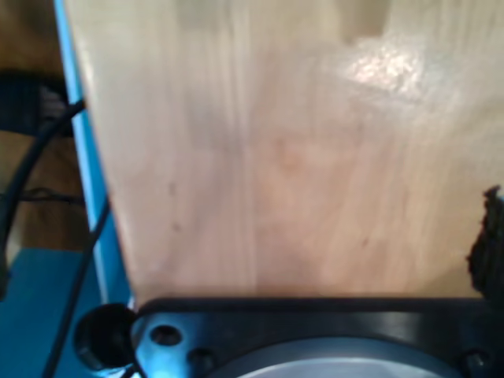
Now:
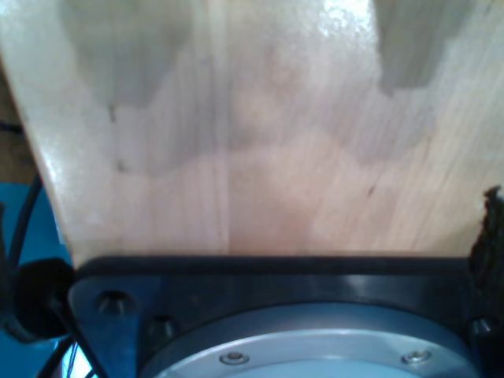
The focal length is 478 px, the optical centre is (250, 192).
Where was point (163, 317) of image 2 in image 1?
[204, 351]
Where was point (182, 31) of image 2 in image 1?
[220, 134]
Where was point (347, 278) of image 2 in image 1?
[356, 315]
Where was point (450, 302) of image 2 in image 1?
[444, 337]
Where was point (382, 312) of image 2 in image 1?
[385, 345]
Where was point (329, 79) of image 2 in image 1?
[324, 161]
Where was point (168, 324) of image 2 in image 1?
[208, 357]
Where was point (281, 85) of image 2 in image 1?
[290, 166]
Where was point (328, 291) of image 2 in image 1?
[339, 327]
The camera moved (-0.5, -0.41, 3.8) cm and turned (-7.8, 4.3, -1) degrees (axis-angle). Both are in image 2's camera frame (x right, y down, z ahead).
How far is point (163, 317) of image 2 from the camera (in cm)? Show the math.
Match in image 1: (204, 351)
Lens distortion: small
With the camera's turn undone = (204, 351) rotated by (7.8, -4.3, 1) degrees = (168, 282)
Parallax in y = 282 - 317 = -35 px
Pixels from centre = 282 - 192 = 90 px
Depth = (focal length × move down - pixels from centre × move ahead) / parallax = (478 × (-0.41) - 90 × 3.8) / (-35) = (-195.98 - 342) / (-35) = -537.98 / (-35) = 15.4 cm
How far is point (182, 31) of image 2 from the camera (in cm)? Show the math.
Match in image 1: (220, 134)
Lens distortion: small
With the camera's turn undone = (220, 134) rotated by (7.8, -4.3, 1) degrees = (184, 65)
Parallax in y = 65 - 31 = 34 px
Pixels from centre = 65 - 192 = -127 px
Depth = (focal length × move down - pixels from centre × move ahead) / parallax = (478 × (-0.41) - (-127) × 3.8) / 34 = (-195.98 - (-482.6)) / 34 = 286.62 / 34 = 8.4 cm
